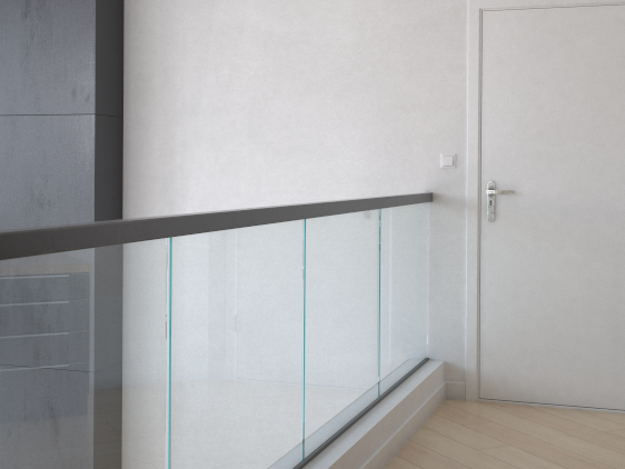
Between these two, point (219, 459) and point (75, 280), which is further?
point (219, 459)

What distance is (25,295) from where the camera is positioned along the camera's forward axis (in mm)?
1878

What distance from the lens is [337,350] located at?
12.4 feet

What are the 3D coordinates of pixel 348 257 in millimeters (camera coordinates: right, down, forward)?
(142, 89, 3902)

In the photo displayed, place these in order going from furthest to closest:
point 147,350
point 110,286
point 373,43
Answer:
point 373,43, point 147,350, point 110,286

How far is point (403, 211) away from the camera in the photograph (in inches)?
187

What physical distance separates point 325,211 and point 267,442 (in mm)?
860

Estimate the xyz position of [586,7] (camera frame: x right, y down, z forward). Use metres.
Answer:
(1.40, -1.16, 4.97)

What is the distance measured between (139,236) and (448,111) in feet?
10.7

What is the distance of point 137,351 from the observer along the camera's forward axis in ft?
7.56

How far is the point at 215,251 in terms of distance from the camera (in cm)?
270

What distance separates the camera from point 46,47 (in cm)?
564

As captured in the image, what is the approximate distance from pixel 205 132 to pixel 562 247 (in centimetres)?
211

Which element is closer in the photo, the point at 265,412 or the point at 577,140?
the point at 265,412

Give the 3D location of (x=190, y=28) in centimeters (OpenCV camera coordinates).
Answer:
(-71, -120, 569)

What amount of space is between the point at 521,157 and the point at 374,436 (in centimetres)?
186

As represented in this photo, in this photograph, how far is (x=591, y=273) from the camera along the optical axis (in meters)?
5.05

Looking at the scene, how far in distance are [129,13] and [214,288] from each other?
139 inches

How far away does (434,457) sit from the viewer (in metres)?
4.25

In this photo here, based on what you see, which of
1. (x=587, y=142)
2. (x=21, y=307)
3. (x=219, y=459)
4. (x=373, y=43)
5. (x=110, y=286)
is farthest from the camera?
(x=373, y=43)

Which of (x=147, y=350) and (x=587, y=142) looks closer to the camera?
(x=147, y=350)

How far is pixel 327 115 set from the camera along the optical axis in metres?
5.45

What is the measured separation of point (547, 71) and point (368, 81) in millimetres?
958
